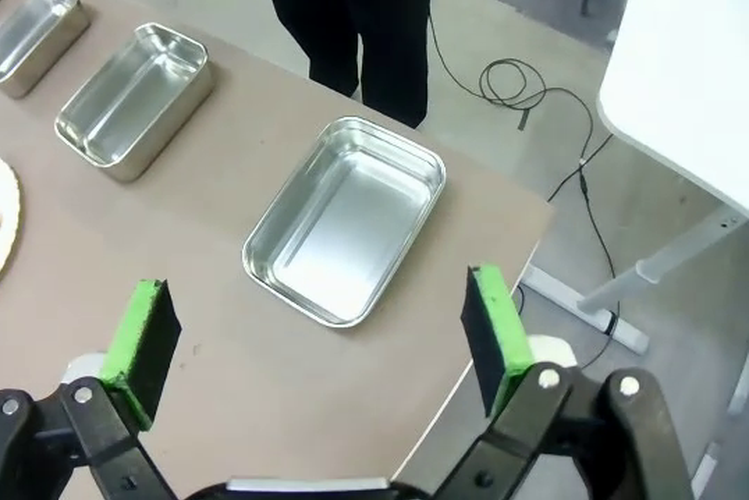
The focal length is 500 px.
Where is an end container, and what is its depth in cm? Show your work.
Location: (347, 216)
Endpoints: (291, 304), (398, 134)
Apparent span = √((398 - 291)² + (304 - 134)²) = 201 px
Actual span ≈ 19.0 cm
Distance = focal length · actual span / apparent span = 500 · 19.0 / 201 = 47.3 cm
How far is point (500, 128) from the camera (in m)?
1.508
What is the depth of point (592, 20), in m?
1.644
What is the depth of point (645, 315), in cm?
115.8
